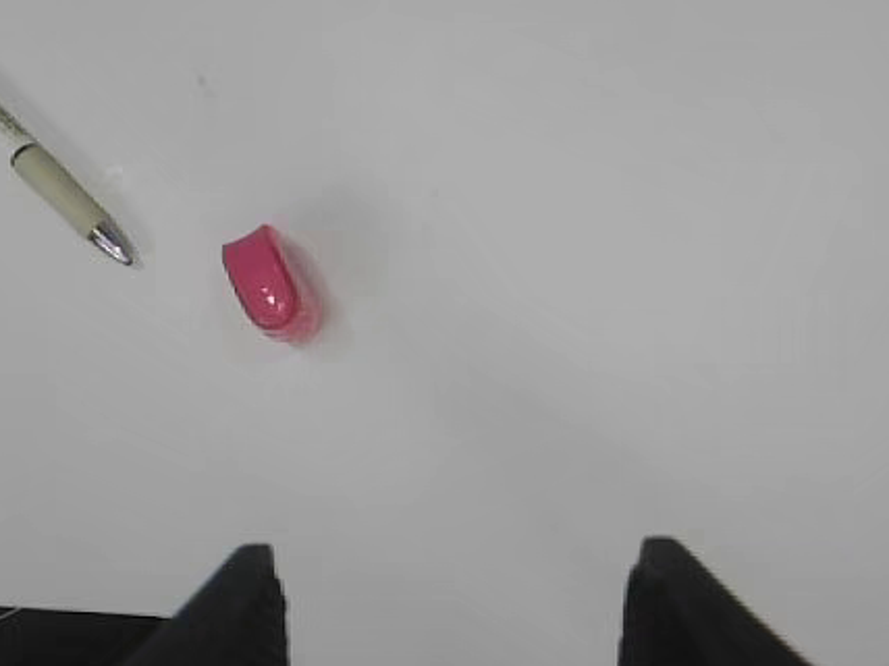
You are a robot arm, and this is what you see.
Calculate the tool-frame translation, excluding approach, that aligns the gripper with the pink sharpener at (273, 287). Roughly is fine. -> 5 centimetres left, 4 centimetres down.
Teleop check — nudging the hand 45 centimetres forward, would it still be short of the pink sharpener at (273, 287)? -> No.
